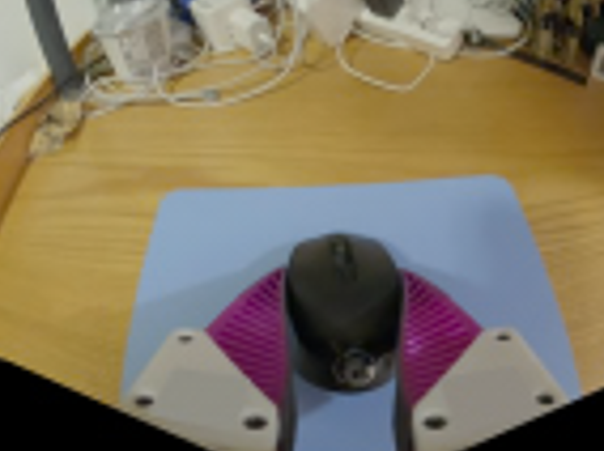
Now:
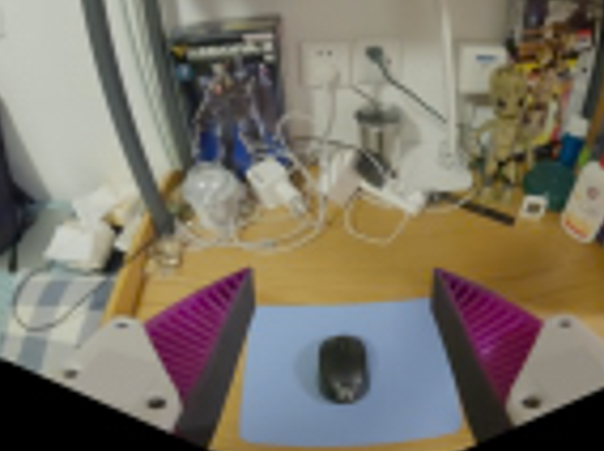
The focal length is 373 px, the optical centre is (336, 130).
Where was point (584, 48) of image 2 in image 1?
out of view
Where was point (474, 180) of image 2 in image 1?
[523, 25]
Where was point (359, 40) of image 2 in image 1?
out of view
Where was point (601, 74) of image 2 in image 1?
out of view
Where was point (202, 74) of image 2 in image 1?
out of view
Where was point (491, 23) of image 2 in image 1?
out of view
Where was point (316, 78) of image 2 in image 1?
out of view
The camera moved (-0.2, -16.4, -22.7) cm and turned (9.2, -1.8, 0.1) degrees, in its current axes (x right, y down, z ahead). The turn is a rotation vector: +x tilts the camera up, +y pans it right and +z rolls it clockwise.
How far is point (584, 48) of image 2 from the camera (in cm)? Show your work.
Match in image 1: out of view, so can't triangulate
Estimated depth ≈ 59.0 cm
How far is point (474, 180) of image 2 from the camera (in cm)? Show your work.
Match in image 1: (523, 25)
Lens distortion: too large to triangulate
Estimated depth ≈ 67.0 cm
